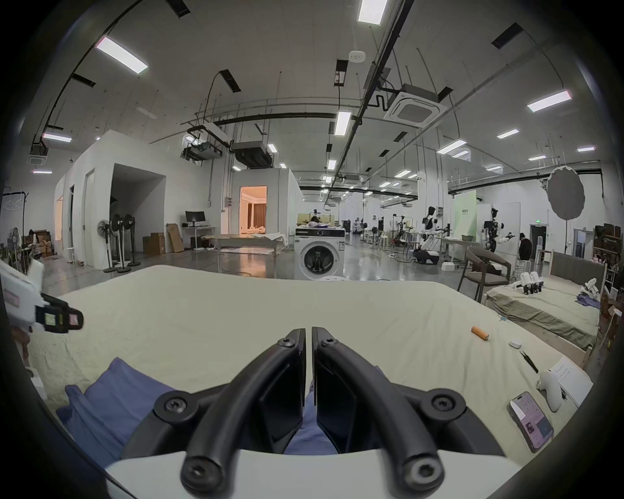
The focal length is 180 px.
camera-to-spot at pixel 249,102 distance - 4.88 m
nearer to lens (the spot at pixel 153,222 / the spot at pixel 330,251) - the spot at pixel 330,251
sensor-to-spot at pixel 189,128 distance - 3.87 m
nearest pick (the spot at pixel 171,173, the spot at pixel 225,380) - the spot at pixel 225,380
distance the spot at pixel 249,102 to the spot at pixel 414,253 - 7.26 m
the spot at pixel 189,128 to the spot at pixel 153,222 dist - 3.02 m
depth to the spot at pixel 414,253 - 4.52 m
distance between the spot at pixel 171,173 and the spot at pixel 225,380 - 6.37 m
